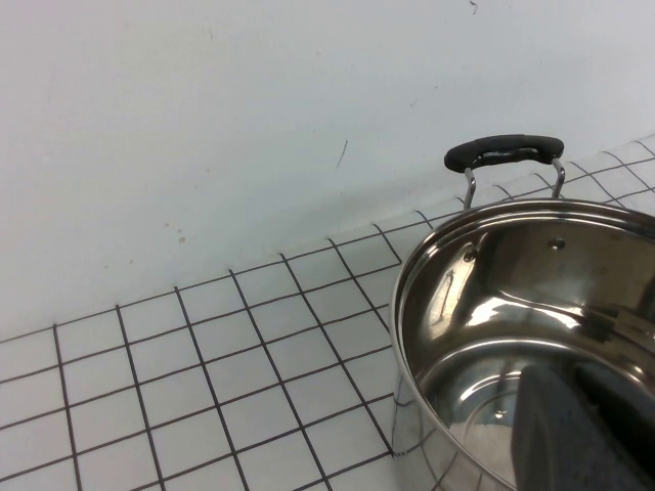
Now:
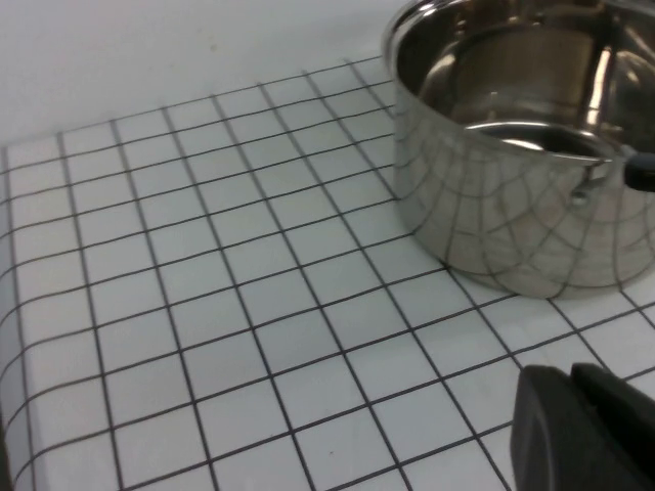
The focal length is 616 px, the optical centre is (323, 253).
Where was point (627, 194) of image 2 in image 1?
out of view
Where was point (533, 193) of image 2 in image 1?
out of view
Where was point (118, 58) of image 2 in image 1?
[62, 272]
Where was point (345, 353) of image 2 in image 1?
out of view
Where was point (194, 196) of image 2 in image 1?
[146, 455]
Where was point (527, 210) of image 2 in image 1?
out of view
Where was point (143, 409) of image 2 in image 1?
out of view
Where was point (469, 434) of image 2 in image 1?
out of view
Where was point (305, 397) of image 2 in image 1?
out of view
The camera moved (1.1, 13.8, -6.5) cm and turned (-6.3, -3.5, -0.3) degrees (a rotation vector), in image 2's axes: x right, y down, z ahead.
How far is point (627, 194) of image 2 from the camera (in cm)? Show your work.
Match in image 1: out of view, so can't triangulate
Depth by eye ≈ 34.7 cm
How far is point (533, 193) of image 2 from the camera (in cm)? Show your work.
Match in image 1: out of view, so can't triangulate
Depth by eye ≈ 35.7 cm
